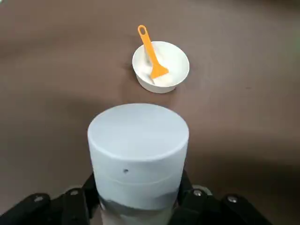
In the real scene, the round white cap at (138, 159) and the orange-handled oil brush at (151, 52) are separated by thirteen inches, point to point.
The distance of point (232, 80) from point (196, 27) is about seven inches.
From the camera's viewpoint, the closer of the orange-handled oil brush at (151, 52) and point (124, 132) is point (124, 132).
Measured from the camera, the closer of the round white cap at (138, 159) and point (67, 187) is the round white cap at (138, 159).
